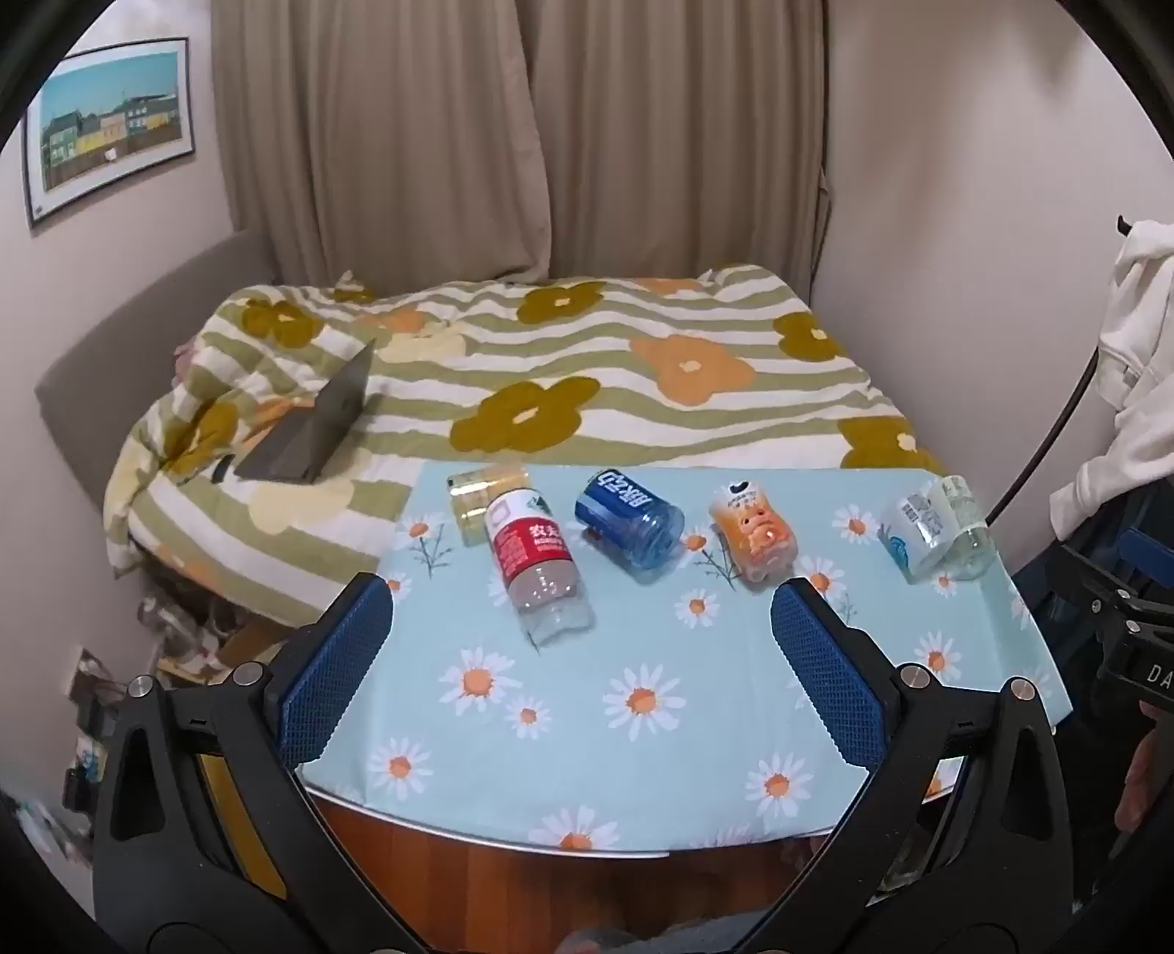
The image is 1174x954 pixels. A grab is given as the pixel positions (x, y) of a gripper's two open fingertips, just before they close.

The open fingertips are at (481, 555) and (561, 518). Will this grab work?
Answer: Yes

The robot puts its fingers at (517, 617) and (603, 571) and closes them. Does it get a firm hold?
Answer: No

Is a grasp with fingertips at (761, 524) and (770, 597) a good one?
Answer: No

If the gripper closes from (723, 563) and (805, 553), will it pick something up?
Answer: Yes

